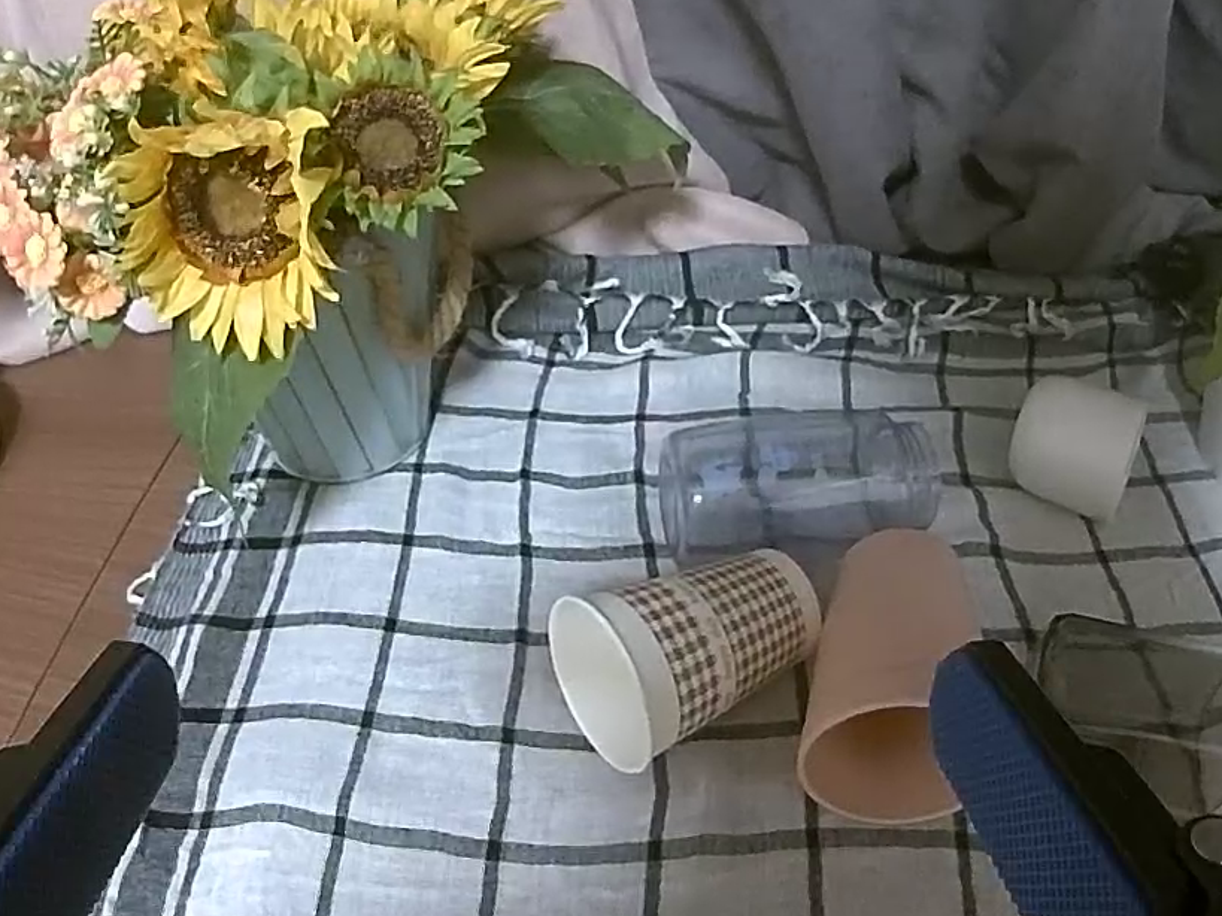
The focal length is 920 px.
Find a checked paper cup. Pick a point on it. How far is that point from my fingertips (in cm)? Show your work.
Where the fingertips would meet: at (551, 626), depth ≈ 13.1 cm
Checked paper cup: at (685, 655), depth ≈ 31.8 cm
Ahead = object depth − fingertip depth = 31.8 − 13.1 = 18.7 cm
Right of the fingertips ≈ 4.8 cm
Down from the fingertips ≈ 6.1 cm
Total distance = √(ahead² + right² + down²) = √(18.7² + 4.8² + 6.1²) = 20.2 cm
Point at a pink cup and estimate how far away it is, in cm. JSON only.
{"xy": [887, 697], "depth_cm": 27.9}
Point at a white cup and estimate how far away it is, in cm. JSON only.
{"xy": [1081, 446], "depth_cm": 40.0}
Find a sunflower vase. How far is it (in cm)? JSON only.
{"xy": [342, 391], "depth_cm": 44.1}
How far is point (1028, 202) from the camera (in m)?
0.508
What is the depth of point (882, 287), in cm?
56.3
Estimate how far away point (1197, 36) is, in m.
0.447
